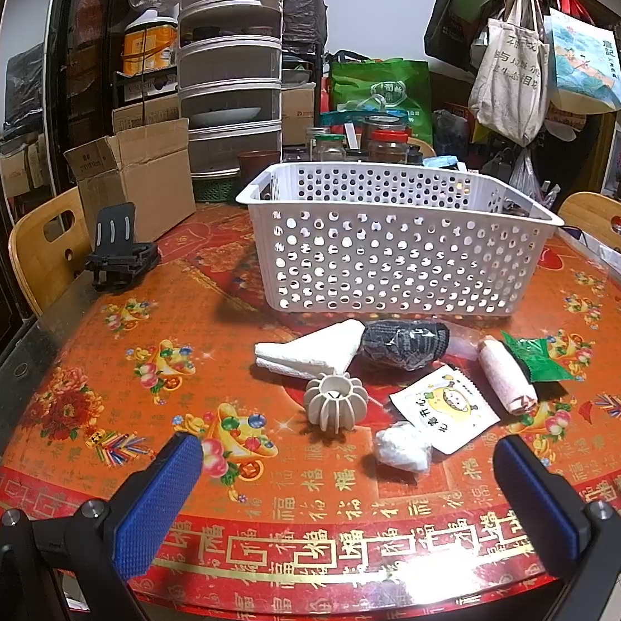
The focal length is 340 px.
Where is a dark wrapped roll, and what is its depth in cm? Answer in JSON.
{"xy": [404, 343], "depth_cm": 25.7}
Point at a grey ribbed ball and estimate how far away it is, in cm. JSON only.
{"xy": [335, 401], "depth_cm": 21.4}
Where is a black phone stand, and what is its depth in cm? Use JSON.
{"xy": [120, 255], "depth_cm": 36.6}
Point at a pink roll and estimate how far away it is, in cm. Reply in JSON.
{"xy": [506, 375], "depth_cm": 24.6}
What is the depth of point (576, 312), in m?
0.376
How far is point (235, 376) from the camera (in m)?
0.273
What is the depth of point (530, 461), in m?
0.087
